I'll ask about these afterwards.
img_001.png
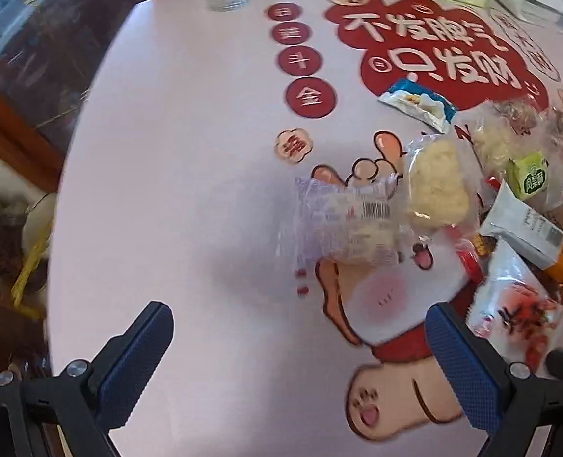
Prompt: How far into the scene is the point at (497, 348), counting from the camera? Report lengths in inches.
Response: 6.2 inches

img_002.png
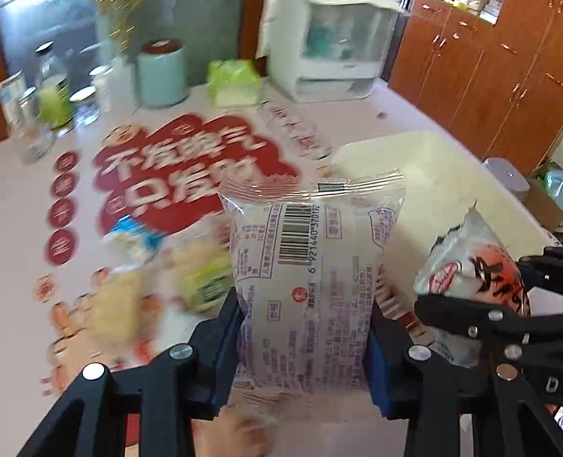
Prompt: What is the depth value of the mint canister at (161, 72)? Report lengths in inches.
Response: 20.0 inches

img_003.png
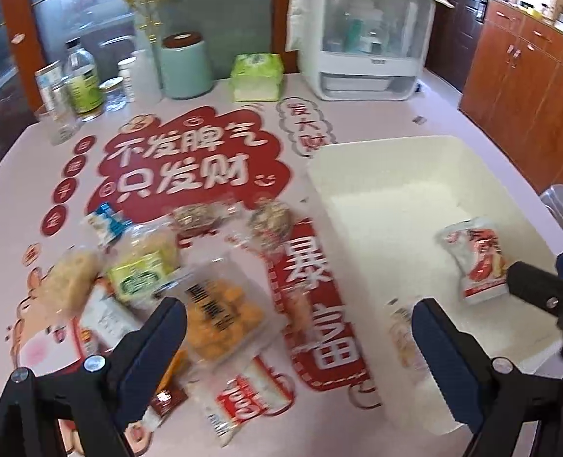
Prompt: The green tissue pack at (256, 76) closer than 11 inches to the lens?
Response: no

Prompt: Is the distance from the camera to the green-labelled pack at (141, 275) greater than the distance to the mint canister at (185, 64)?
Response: no

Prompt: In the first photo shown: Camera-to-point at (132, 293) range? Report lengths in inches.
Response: 9.3 inches

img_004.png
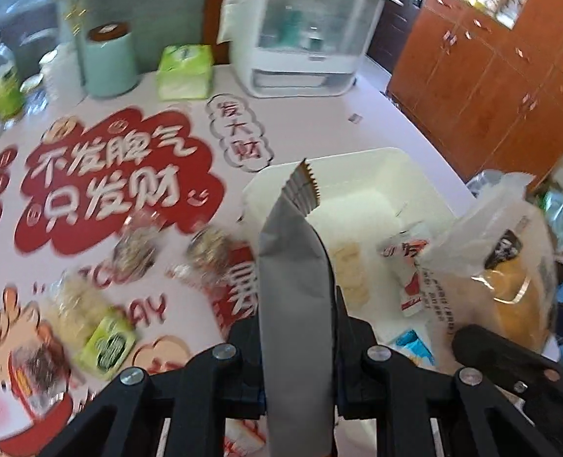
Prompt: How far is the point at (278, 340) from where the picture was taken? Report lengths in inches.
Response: 2.9 inches

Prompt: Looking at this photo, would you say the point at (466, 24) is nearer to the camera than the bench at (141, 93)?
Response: no

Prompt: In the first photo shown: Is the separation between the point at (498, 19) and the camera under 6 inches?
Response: no

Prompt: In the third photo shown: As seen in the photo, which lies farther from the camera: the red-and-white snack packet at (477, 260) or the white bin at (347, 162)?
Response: the white bin

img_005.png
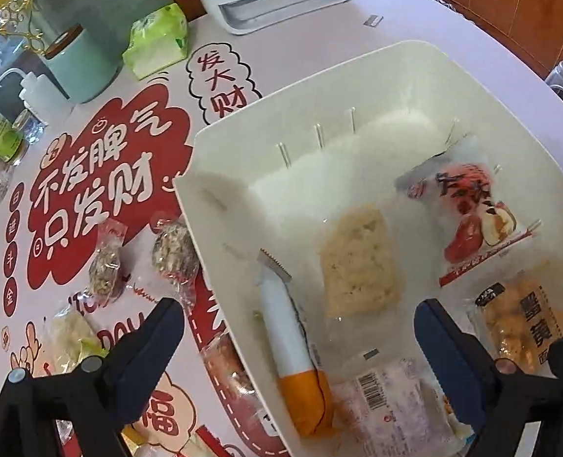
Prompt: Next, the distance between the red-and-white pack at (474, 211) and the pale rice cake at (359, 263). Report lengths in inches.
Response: 3.5 inches

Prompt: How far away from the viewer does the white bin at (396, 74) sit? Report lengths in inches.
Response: 9.1 inches

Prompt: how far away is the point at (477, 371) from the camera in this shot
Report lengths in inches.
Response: 2.5 inches

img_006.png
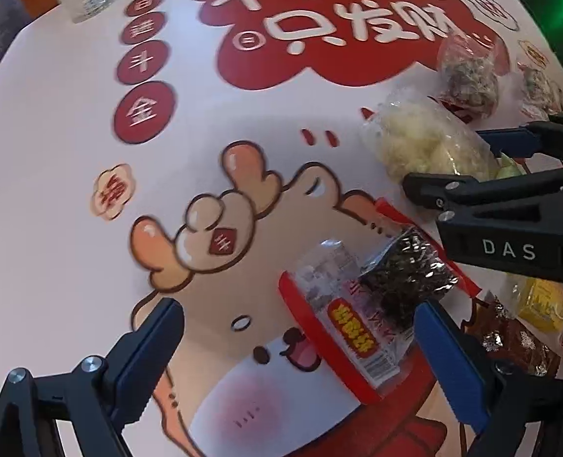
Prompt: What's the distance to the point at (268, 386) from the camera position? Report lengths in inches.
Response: 5.4 inches

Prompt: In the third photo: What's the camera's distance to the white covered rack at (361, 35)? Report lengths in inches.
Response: 18.7 inches

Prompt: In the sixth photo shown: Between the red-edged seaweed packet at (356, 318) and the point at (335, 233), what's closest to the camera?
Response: the red-edged seaweed packet at (356, 318)

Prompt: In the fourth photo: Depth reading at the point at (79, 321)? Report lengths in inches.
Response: 9.2 inches

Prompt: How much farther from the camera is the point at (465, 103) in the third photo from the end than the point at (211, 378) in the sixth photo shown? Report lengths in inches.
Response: 53.7 inches

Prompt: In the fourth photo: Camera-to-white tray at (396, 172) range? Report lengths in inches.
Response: 16.0 inches

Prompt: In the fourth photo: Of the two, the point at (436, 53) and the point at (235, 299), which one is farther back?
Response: the point at (436, 53)

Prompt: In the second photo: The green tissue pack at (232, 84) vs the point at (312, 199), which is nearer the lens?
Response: the point at (312, 199)

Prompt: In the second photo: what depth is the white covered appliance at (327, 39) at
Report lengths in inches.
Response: 21.2 inches

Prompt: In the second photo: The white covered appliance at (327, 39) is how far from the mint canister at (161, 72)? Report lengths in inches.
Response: 13.7 inches

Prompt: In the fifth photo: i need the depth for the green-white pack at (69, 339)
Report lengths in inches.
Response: 9.1 inches

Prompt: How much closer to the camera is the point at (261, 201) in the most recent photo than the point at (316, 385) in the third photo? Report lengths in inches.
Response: 3.2 inches

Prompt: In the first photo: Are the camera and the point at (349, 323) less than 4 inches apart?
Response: no

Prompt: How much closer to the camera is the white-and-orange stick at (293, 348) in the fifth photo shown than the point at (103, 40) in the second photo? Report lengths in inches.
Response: 12.0 inches

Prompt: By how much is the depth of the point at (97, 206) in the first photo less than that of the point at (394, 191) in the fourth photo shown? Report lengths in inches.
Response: 5.9 inches

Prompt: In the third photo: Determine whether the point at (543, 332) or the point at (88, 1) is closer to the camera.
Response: the point at (543, 332)

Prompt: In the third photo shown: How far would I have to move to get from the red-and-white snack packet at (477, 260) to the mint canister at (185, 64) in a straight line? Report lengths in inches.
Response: 23.7 inches

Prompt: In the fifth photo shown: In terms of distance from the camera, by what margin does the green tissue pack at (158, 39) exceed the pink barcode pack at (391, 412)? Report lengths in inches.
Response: 8.2 inches

